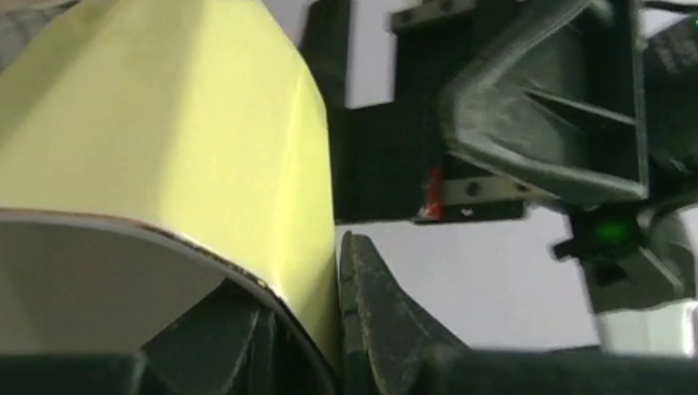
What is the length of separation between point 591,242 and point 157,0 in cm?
26.3

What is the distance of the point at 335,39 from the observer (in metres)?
0.287

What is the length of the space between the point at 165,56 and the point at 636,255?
0.271 metres

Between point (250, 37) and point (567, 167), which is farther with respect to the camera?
point (567, 167)

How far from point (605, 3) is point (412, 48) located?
9.3cm

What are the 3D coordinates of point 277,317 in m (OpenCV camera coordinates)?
(-0.010, 0.017, 0.101)

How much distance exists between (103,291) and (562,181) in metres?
0.124

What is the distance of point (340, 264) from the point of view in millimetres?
122

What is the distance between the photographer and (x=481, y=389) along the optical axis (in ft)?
0.115

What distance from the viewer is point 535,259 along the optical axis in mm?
837

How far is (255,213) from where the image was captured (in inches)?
4.18

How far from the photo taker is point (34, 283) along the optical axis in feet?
0.475

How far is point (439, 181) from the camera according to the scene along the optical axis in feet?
0.865

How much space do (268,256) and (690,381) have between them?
7.3 centimetres

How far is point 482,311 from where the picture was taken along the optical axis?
2.862ft

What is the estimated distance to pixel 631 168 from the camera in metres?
0.210

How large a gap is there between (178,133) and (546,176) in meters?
0.116

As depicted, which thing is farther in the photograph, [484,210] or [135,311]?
[484,210]

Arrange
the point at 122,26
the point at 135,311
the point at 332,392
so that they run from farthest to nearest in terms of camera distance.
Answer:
1. the point at 135,311
2. the point at 122,26
3. the point at 332,392

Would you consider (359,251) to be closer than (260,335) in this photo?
No

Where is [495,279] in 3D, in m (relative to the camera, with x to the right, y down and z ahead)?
(0.176, 0.098, 0.853)

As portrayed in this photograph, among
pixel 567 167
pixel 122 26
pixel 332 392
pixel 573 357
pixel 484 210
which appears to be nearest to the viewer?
pixel 573 357

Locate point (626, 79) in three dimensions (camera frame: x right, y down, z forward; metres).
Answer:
(0.086, -0.037, 0.217)
